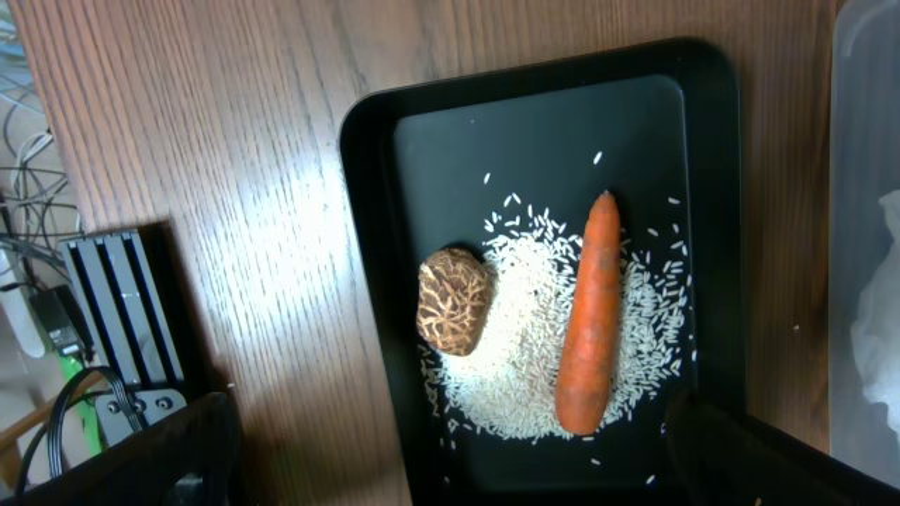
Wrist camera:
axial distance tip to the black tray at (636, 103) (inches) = 7.0
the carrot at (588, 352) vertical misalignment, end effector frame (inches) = down by 3.3
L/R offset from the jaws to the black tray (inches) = right by 3.8
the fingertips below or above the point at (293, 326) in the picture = below
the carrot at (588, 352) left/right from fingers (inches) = right by 2.9
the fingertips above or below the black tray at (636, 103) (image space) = below
